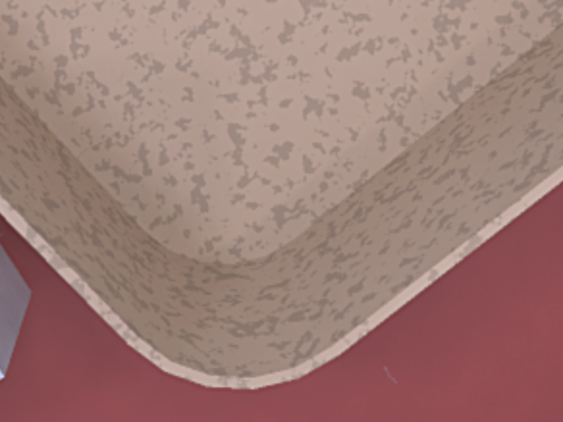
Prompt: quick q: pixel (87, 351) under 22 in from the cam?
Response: Yes

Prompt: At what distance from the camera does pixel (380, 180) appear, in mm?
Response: Roughly 327 mm

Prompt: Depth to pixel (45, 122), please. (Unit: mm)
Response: Roughly 319 mm

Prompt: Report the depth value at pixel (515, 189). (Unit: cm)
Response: Roughly 26.0 cm

